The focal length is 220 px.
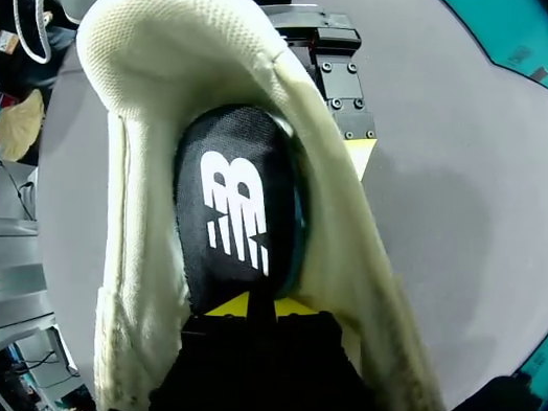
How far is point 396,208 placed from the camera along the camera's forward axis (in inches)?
4.96

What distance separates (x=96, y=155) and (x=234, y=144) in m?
0.17

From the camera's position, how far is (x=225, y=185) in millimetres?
96

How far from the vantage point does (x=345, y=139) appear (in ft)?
0.31

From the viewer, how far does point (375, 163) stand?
130 mm

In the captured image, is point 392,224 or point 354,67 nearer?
point 354,67

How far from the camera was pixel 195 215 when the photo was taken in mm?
96

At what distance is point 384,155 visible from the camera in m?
0.13

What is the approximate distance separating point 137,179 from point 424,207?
0.16 metres

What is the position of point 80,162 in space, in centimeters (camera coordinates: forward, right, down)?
(16.3, -20.3, -4.8)

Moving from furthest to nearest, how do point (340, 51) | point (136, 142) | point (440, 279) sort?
1. point (440, 279)
2. point (340, 51)
3. point (136, 142)

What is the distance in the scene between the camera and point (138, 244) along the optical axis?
0.06 metres

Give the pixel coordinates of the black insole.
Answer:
[235, 207]

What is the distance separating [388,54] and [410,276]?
17.0 cm

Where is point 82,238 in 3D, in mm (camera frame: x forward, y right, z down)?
(157, -190, 32)

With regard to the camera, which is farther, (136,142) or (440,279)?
(440,279)

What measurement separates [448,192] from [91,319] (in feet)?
1.13

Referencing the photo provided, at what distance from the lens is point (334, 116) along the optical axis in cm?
9.4
